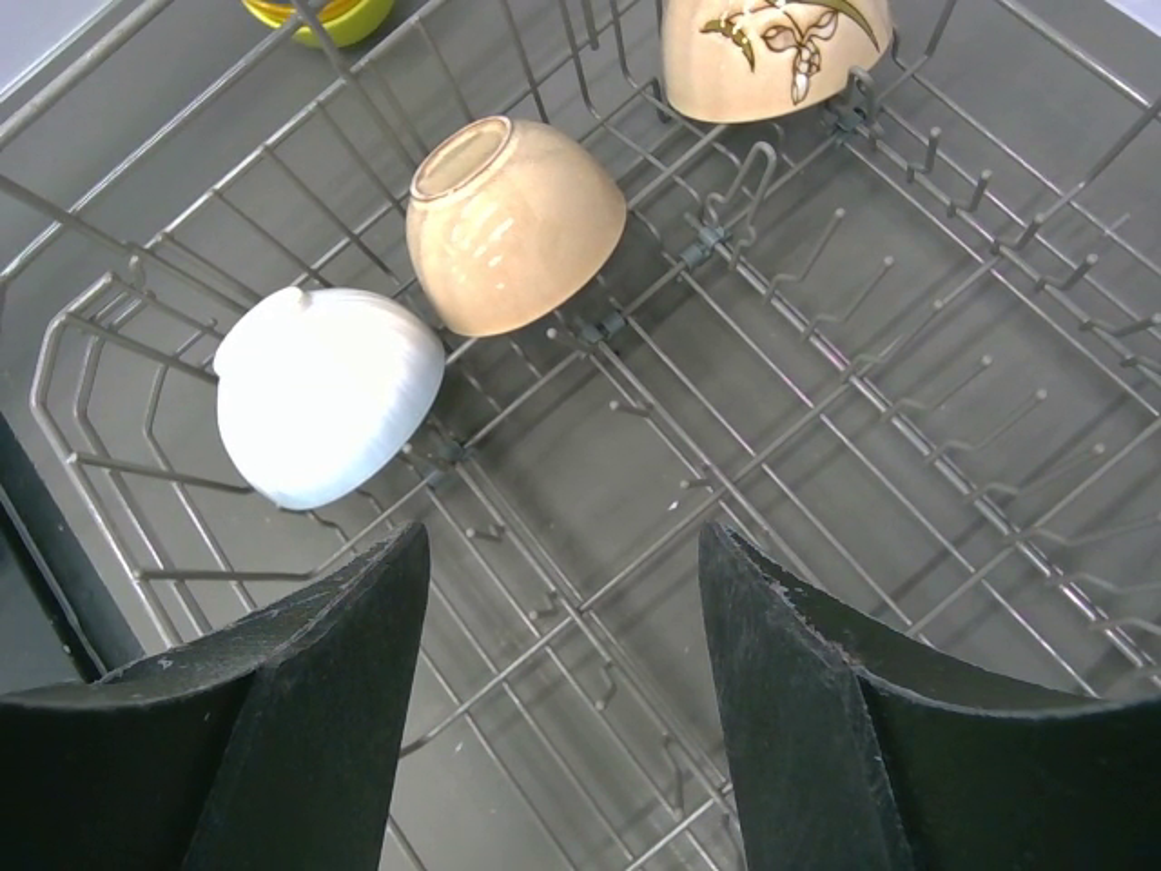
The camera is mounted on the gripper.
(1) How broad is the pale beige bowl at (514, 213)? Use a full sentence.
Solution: A grasp on the pale beige bowl at (514, 213) requires a jaw opening of about 3.9 in.
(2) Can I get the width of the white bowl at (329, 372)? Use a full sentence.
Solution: To grasp the white bowl at (329, 372), the gripper must open about 4.2 in.
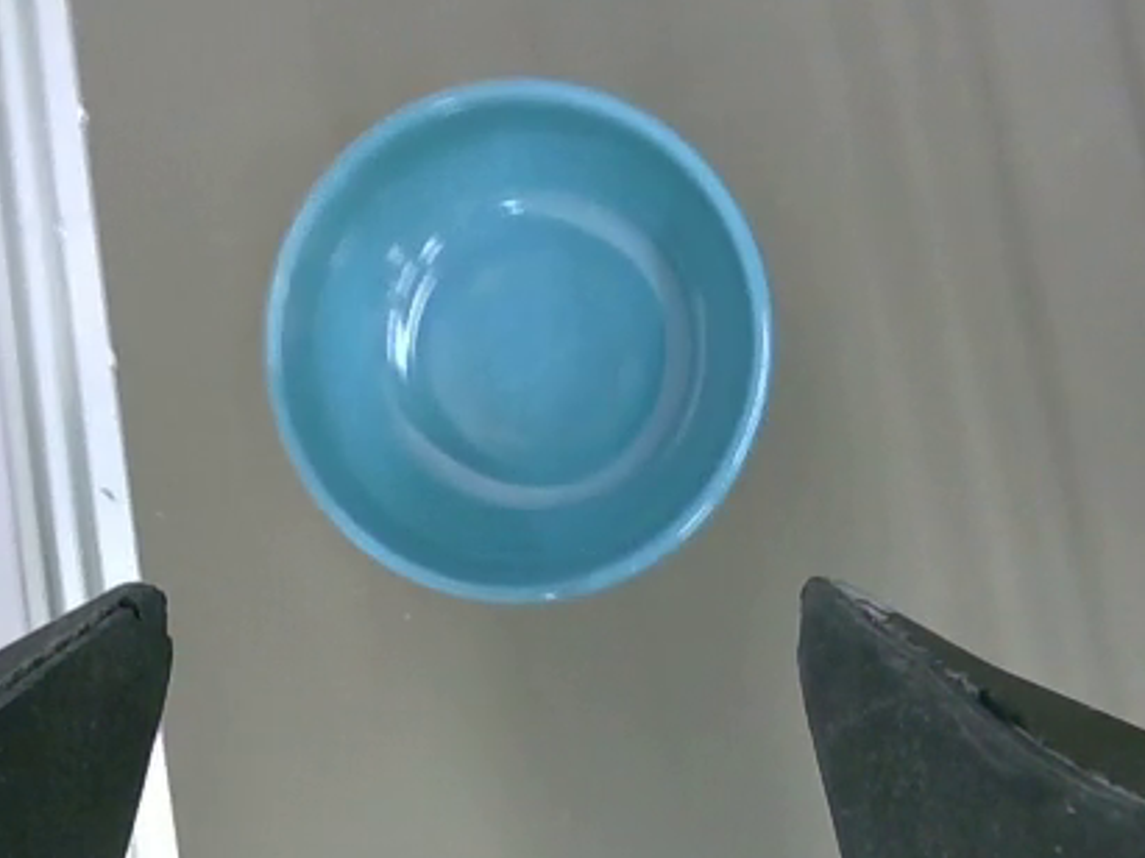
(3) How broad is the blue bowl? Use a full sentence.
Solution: A grasp on the blue bowl requires a jaw opening of about 4.6 in.
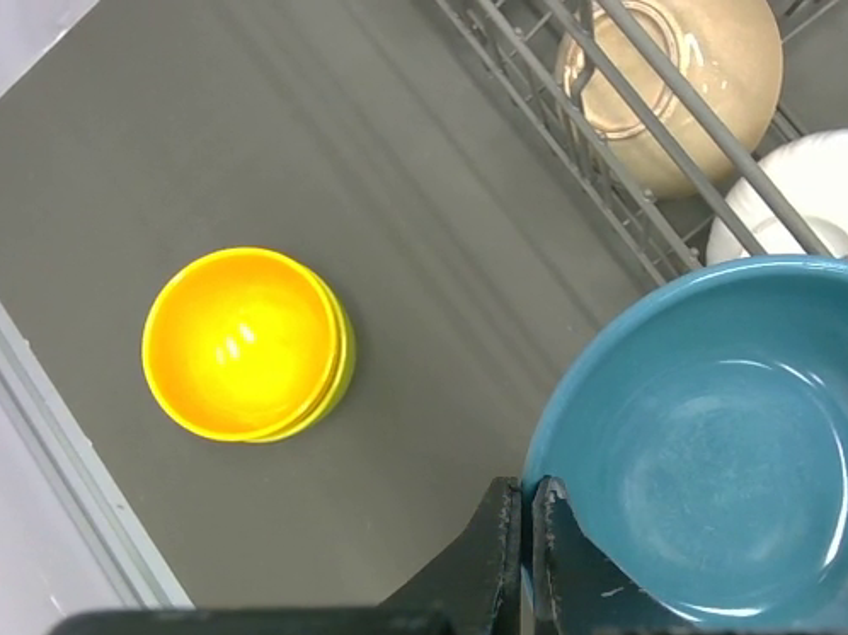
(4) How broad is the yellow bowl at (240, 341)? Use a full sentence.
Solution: A grasp on the yellow bowl at (240, 341) requires a jaw opening of about 4.5 in.
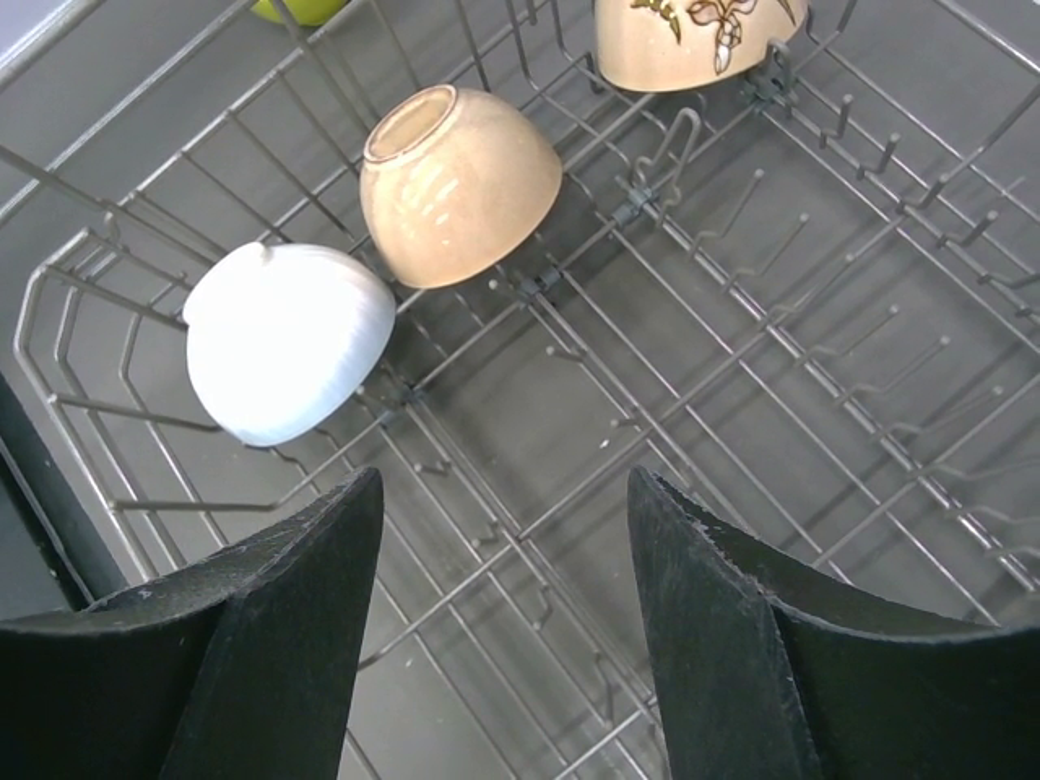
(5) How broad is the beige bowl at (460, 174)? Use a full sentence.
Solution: A grasp on the beige bowl at (460, 174) requires a jaw opening of about 3.9 in.
